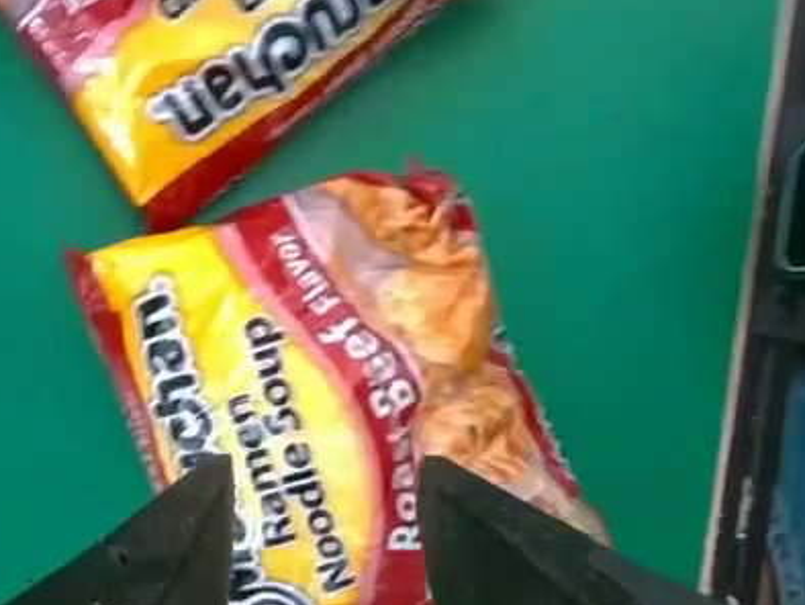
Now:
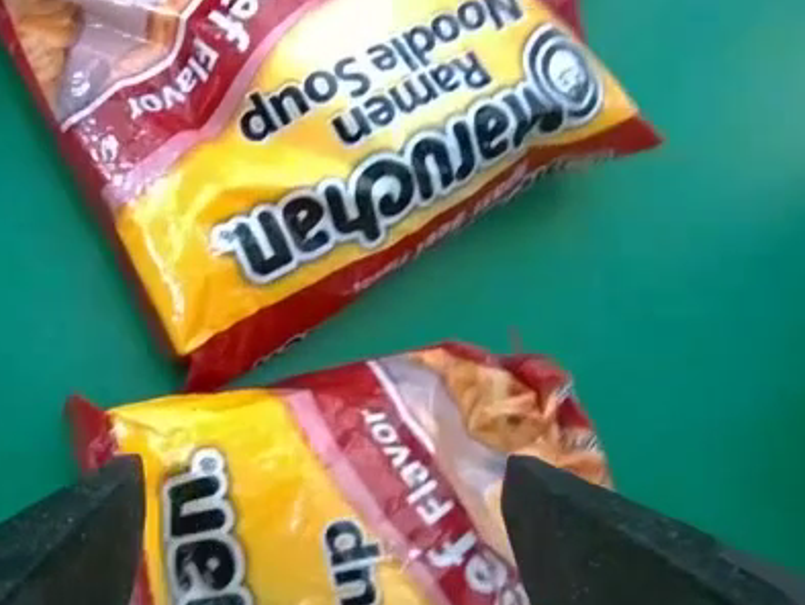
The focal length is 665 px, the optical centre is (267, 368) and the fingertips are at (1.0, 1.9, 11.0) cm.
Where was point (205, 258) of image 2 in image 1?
[145, 127]
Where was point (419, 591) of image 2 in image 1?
[312, 360]
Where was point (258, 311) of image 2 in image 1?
[194, 164]
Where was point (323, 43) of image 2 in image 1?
out of view
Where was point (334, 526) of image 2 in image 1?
[250, 321]
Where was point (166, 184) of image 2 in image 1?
[106, 67]
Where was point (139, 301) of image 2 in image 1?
[103, 166]
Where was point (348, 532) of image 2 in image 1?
[261, 325]
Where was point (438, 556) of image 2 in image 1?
[326, 336]
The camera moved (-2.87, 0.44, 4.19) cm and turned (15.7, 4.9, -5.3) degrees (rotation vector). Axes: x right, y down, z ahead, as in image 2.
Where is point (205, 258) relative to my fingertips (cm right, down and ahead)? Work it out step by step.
Match in image 1: (145, 127)
Lens distortion: small
With the camera's turn undone = (145, 127) rotated by (-15.7, -4.9, 5.3) degrees = (108, 304)
Parallax in x = 108 - 205 = -97 px
Pixels from centre = 108 - 267 = -159 px
Depth = (focal length * move right - pixels from centre * move ahead) / parallax = (665 * (-2.87) - (-159) * 4.19) / (-97) = (-1908.55 - (-666.21)) / (-97) = -1242.34 / (-97) = 12.8 cm
Right of the camera = (x - centre x) * depth / focal length = (205 - 267) * 12.8 / 665 = -1.2 cm
Down from the camera = (y - centre y) * depth / focal length = (258 - 368) * 12.8 / 665 = -2.1 cm
Offset = (right, down, depth) - fingertips = (-1.2, -2.1, 12.8) - (1.0, 1.9, 11.0) = (-2.2, -4.0, 1.8) cm
Between the fingers? no
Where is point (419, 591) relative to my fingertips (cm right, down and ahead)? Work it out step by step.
Match in image 1: (312, 360)
Lens distortion: small
With the camera's turn undone = (312, 360) rotated by (-15.7, -4.9, 5.3) degrees = (247, 548)
Parallax in x = 247 - 419 = -172 px
Pixels from centre = 247 - 267 = -20 px
Depth = (focal length * move right - pixels from centre * move ahead) / parallax = (665 * (-2.87) - (-20) * 4.19) / (-172) = (-1908.55 - (-83.8)) / (-172) = -1824.75 / (-172) = 10.6 cm
Right of the camera = (x - centre x) * depth / focal length = (419 - 267) * 10.6 / 665 = 2.4 cm
Down from the camera = (y - centre y) * depth / focal length = (591 - 368) * 10.6 / 665 = 3.6 cm
Offset = (right, down, depth) - fingertips = (2.4, 3.6, 10.6) - (1.0, 1.9, 11.0) = (1.4, 1.7, -0.4) cm
Between the fingers? maybe
